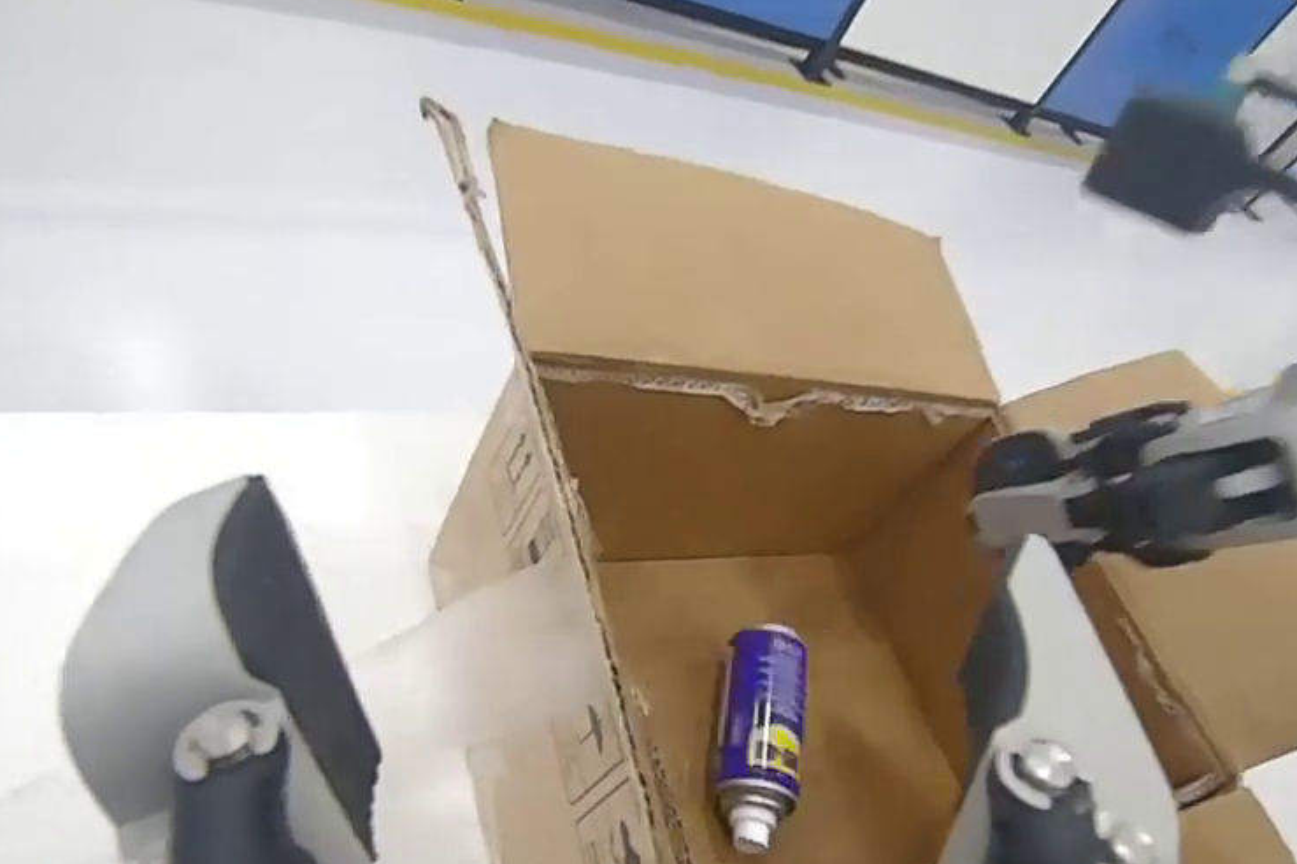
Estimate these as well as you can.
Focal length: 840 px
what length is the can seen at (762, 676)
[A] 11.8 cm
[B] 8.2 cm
A
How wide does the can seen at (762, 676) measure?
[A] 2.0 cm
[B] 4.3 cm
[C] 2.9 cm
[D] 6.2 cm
B
